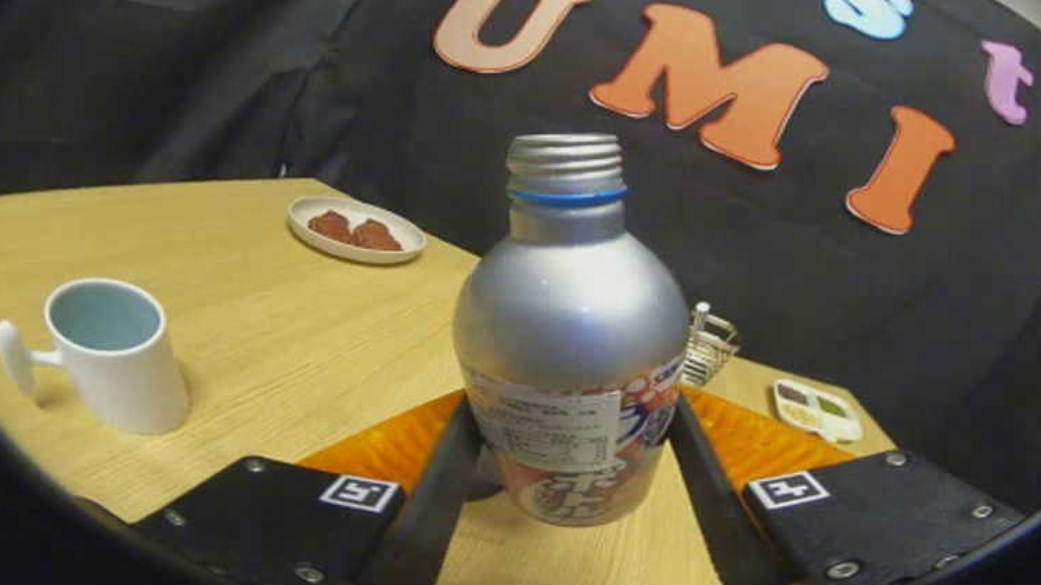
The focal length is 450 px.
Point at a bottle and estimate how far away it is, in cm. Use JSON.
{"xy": [571, 320], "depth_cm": 10.0}
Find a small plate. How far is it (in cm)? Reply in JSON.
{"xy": [306, 206], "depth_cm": 60.9}
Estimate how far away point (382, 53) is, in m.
0.902
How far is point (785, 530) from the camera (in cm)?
5.9
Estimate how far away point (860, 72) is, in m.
0.693
